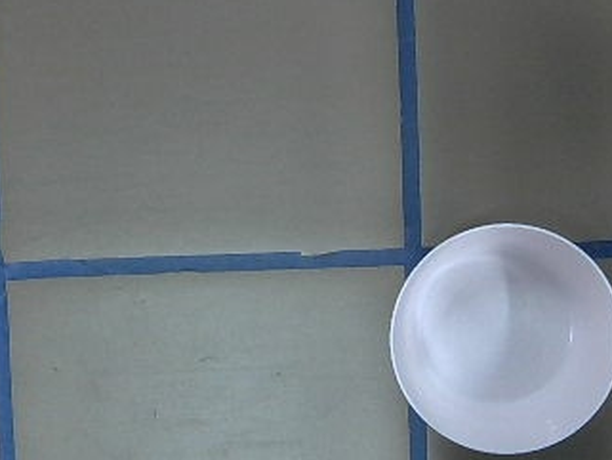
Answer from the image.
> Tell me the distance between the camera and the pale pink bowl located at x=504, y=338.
492 mm
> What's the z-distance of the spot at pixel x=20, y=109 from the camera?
517 mm
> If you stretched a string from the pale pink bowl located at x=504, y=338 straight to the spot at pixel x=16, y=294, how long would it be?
282 mm
